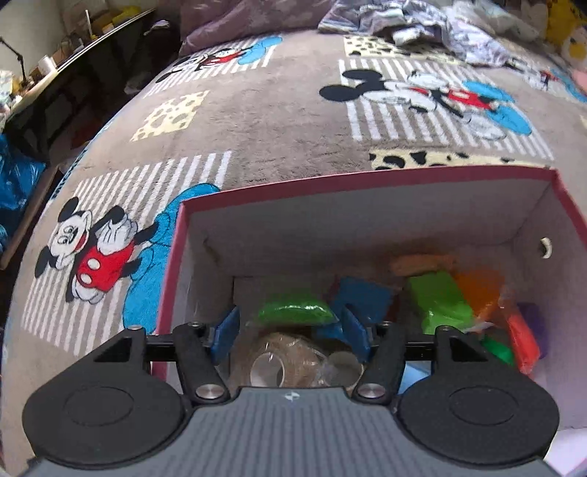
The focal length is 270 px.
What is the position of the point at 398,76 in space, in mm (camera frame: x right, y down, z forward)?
(198, -310, 410)

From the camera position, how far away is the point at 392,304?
0.179 metres

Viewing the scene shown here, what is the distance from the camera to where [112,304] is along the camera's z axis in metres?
0.253

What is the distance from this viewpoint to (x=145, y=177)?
35.8 cm

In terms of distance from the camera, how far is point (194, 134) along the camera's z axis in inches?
15.46

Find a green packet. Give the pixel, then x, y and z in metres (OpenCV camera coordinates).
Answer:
[294,312], at (0.002, 0.042, 0.166)

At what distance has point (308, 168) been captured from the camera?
308 millimetres

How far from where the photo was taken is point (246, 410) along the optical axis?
0.053m

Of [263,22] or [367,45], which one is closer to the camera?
[367,45]

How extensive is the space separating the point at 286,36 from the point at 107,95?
146.2cm

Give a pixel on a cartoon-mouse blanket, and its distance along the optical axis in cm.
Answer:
[279,121], 36.9 cm

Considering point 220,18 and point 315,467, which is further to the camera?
point 220,18

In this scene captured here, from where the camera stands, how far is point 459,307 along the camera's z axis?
6.17 inches

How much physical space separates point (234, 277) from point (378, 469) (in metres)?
0.217

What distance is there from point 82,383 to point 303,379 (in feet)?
0.379

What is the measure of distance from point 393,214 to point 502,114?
0.386m

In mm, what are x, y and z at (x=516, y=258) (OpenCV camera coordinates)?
(221, 14, 202)

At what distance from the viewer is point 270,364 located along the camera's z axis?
5.95 inches

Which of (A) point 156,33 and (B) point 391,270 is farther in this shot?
(A) point 156,33

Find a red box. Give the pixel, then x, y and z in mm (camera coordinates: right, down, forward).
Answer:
(367,184), at (44, -35, 153)
